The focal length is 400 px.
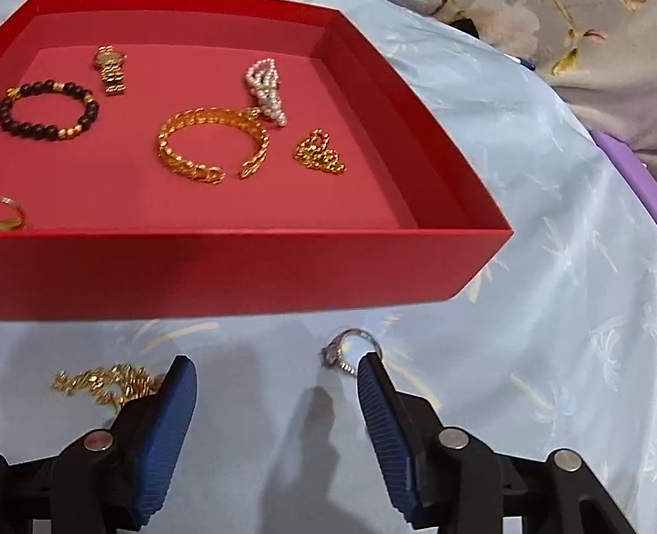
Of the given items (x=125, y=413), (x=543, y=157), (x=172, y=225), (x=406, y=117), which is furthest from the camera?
(x=543, y=157)

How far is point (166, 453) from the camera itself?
8.2 centimetres

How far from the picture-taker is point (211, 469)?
0.361 ft

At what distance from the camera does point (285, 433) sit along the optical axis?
126mm

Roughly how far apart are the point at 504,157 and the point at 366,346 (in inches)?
9.44

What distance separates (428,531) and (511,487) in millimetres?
67

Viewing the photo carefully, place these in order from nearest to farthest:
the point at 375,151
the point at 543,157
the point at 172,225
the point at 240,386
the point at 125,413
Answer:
1. the point at 125,413
2. the point at 240,386
3. the point at 172,225
4. the point at 375,151
5. the point at 543,157

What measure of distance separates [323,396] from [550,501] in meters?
0.090

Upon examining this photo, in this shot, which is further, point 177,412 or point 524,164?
point 524,164

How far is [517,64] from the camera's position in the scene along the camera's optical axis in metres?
0.415

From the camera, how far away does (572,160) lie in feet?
1.266

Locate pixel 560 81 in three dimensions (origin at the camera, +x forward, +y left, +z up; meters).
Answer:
(0.481, -0.356, 0.267)

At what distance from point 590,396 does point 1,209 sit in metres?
0.313

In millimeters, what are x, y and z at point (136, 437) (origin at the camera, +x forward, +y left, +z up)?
(75, 40, -38)

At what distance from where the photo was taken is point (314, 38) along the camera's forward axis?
289 mm

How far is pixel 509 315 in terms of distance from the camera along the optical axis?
19.7cm

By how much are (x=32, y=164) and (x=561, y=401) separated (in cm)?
29.1

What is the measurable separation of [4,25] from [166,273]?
203 mm

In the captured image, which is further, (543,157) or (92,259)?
(543,157)

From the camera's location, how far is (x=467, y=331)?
0.596 feet

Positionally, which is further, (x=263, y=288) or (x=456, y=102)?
(x=456, y=102)

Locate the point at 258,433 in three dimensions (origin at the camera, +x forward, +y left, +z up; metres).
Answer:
(0.123, 0.022, -0.055)

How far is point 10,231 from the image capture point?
0.263ft
